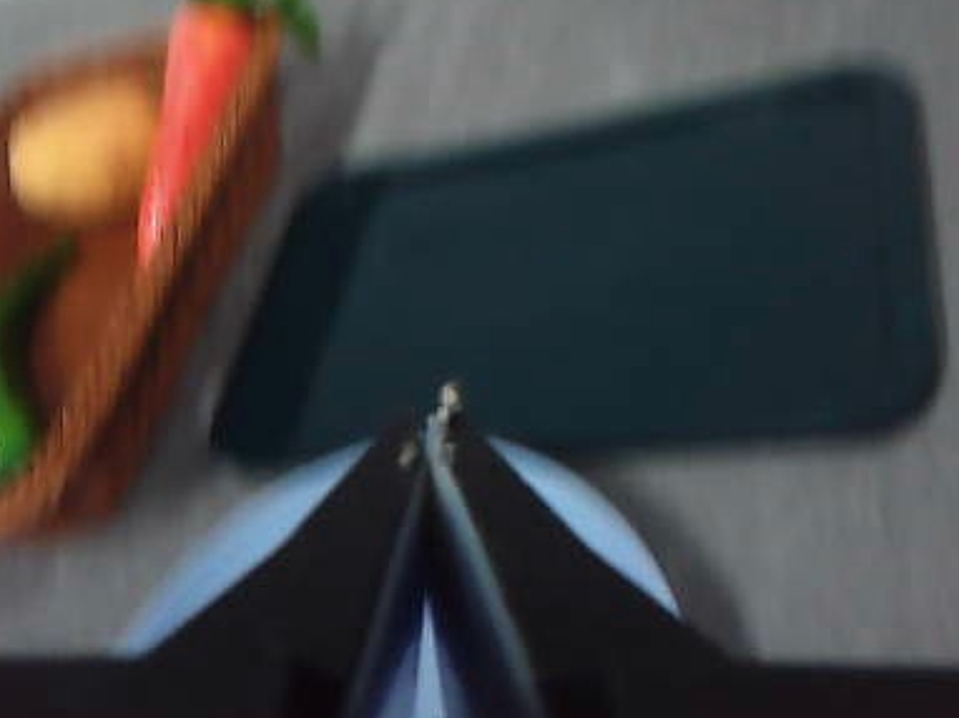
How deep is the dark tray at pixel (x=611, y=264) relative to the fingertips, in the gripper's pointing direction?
26.1 centimetres in the pointing direction.
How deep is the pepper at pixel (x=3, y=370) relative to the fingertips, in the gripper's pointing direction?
31.8 centimetres in the pointing direction.
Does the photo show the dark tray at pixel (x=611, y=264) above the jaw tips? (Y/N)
Y.
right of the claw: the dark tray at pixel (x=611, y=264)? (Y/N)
Y
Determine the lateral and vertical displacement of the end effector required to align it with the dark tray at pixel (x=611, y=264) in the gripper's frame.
Go 6.7 centimetres to the right and 9.0 centimetres down.
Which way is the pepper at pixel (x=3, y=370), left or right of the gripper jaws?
My answer: left.
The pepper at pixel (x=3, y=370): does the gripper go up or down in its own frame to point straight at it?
In the tool frame, the vertical direction toward the pepper at pixel (x=3, y=370) is down.
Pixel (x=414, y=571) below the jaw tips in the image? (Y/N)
Y.
